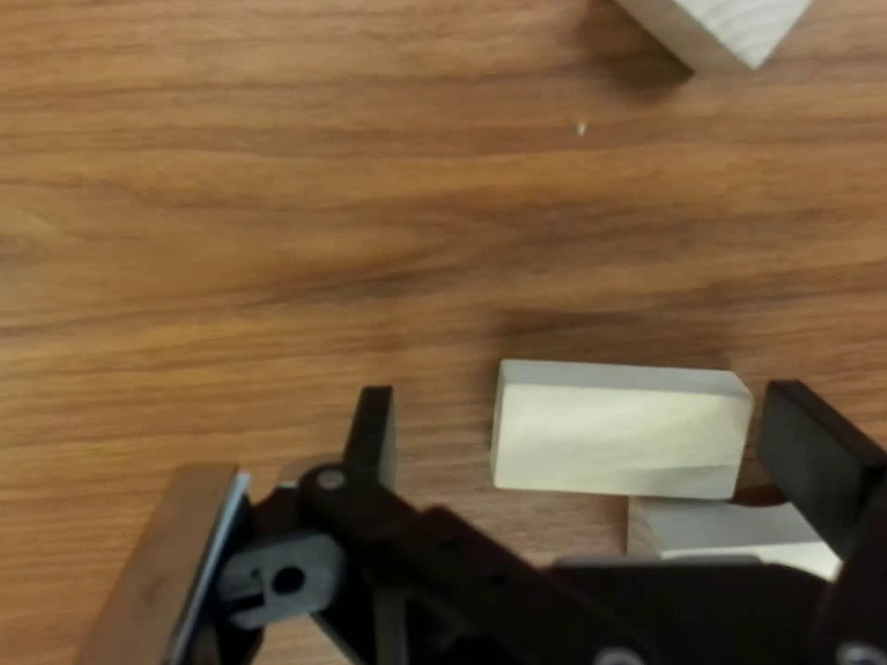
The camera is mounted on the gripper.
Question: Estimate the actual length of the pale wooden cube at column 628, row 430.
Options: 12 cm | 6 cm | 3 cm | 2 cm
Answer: 6 cm

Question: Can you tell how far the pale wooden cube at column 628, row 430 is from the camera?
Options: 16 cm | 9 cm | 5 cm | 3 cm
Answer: 16 cm

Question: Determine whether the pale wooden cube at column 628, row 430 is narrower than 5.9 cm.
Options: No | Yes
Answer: Yes

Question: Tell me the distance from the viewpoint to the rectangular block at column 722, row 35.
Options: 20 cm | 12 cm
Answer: 12 cm

